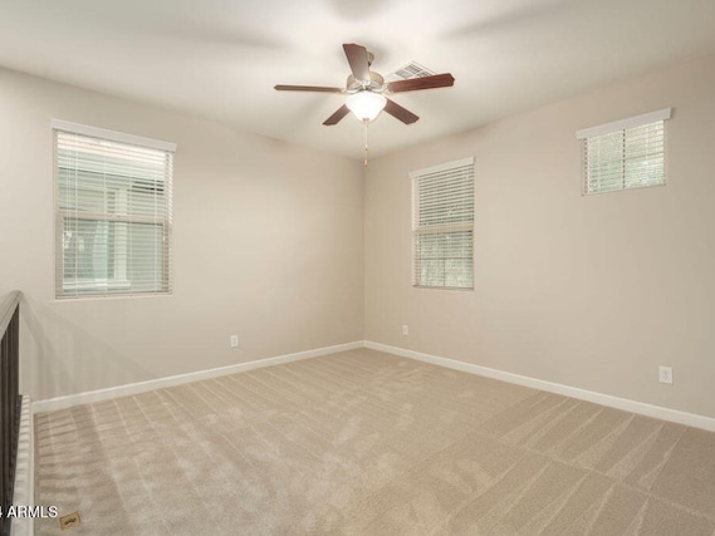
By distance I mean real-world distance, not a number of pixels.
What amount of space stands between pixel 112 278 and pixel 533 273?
382 centimetres

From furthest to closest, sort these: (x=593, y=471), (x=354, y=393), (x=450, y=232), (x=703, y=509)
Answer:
(x=450, y=232)
(x=354, y=393)
(x=593, y=471)
(x=703, y=509)

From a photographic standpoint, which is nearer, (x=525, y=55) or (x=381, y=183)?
(x=525, y=55)

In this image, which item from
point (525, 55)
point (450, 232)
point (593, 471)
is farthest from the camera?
point (450, 232)

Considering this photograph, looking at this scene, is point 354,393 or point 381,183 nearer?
point 354,393

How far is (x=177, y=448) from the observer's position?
2.40m

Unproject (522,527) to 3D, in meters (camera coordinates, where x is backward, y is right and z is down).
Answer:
(-1.67, 0.73, 1.16)

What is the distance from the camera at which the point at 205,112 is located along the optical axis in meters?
3.63

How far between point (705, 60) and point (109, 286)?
494cm

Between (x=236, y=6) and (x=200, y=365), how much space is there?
312 centimetres

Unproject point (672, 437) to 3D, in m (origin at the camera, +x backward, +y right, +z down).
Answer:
(-2.48, 2.12, 1.14)

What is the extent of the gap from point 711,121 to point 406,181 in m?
2.84

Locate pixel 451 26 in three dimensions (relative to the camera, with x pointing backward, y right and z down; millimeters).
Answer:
(-2306, 581, -1481)

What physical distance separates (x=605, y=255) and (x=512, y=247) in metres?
0.82

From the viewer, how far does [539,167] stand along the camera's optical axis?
348cm

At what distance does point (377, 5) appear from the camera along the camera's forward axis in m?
2.12

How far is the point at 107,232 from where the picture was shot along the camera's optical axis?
3.34m

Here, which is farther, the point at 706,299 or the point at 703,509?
the point at 706,299

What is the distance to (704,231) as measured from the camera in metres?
2.60

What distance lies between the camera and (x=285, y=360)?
175 inches

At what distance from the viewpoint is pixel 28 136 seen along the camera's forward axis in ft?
9.65

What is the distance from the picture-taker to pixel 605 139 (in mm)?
3102

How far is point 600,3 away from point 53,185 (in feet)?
13.0
